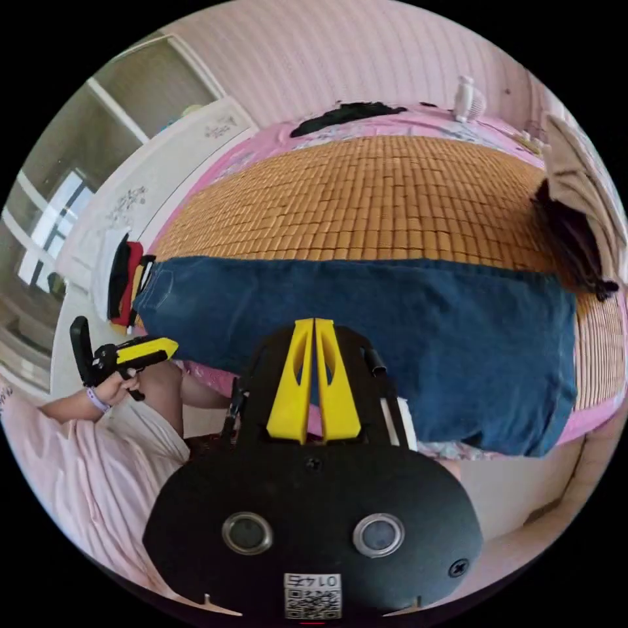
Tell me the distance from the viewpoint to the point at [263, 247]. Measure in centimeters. That's 36.7 centimeters.
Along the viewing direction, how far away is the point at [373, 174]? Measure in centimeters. Close to 35.3 centimeters.
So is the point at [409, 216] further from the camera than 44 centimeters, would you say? no
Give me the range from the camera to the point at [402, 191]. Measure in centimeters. It's 30.3 centimeters away.
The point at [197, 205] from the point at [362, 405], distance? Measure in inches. It's about 42.0 inches.
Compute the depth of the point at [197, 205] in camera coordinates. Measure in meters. It's roughly 0.704 meters from the lens.
